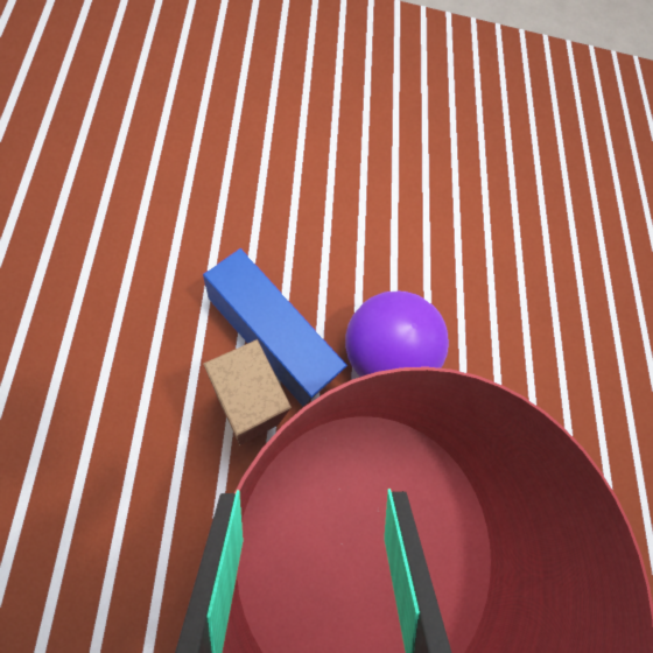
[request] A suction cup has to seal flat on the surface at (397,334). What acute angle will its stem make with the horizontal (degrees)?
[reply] Approximately 69 deg
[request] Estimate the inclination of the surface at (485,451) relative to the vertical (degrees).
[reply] Approximately 6 deg
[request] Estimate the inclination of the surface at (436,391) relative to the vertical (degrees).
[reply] Approximately 2 deg
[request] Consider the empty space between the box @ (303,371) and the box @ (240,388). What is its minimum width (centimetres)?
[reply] Approximately 1 cm
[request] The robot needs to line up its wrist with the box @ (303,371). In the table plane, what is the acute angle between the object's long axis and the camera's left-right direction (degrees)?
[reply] Approximately 47 deg
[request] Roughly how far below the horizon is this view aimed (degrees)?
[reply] Approximately 69 deg
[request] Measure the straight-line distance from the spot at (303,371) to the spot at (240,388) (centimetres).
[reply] Approximately 6 cm
